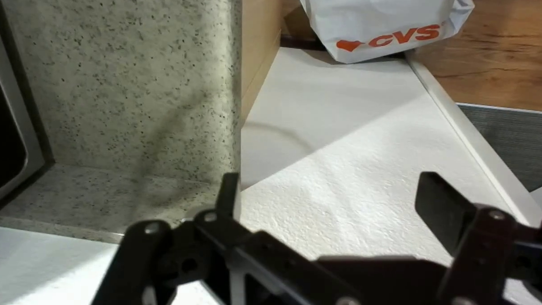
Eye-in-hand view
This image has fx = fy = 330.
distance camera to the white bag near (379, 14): 80.9 cm.
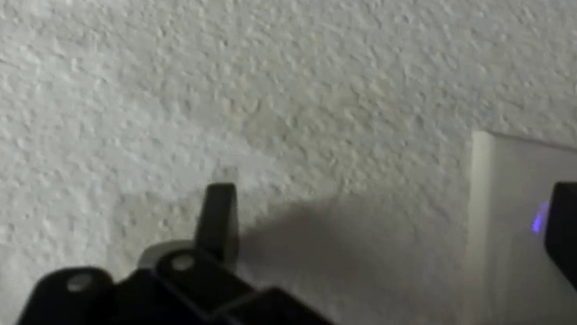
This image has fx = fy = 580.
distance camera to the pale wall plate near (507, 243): 17.2 cm.
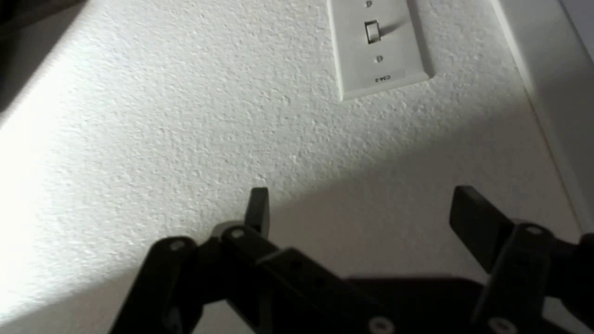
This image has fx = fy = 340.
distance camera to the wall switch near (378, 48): 28.6 cm.
